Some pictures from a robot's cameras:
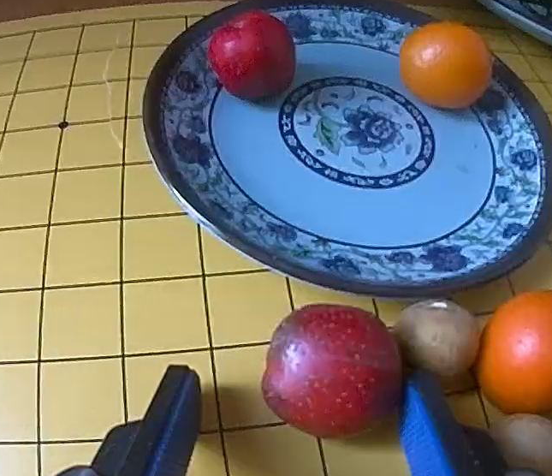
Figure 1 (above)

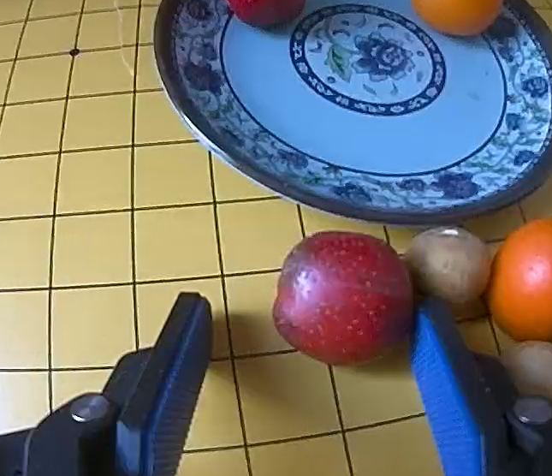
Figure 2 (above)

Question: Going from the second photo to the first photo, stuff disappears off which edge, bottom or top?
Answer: Bottom.

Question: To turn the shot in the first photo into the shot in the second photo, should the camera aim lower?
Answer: Yes.

